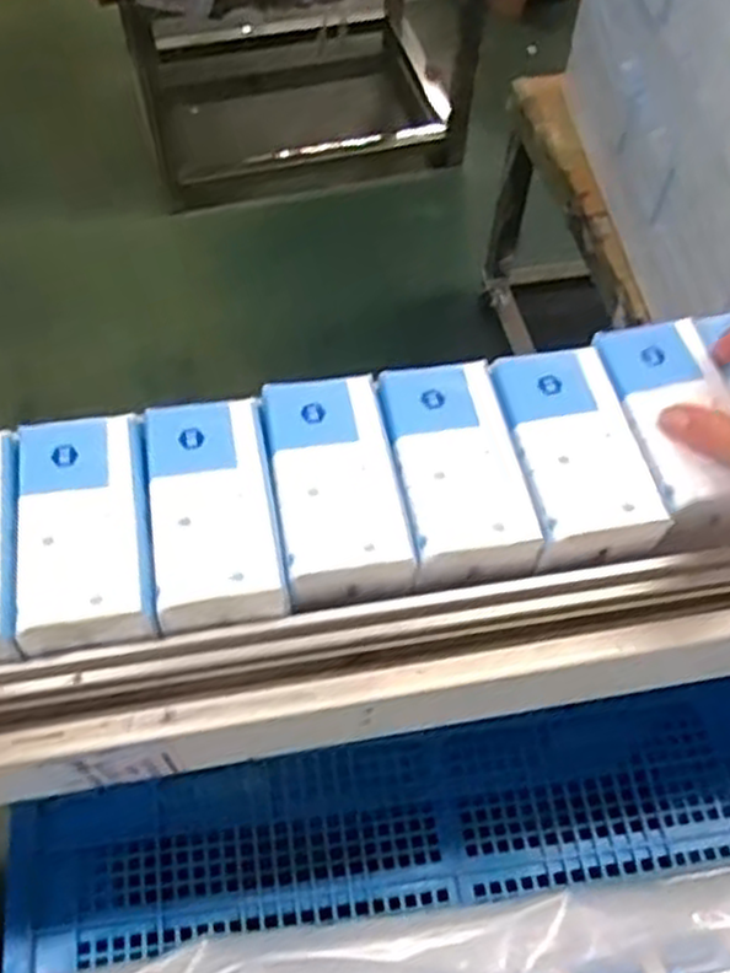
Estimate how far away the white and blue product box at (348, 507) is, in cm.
50.1
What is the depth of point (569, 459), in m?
0.499
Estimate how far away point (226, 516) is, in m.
0.475
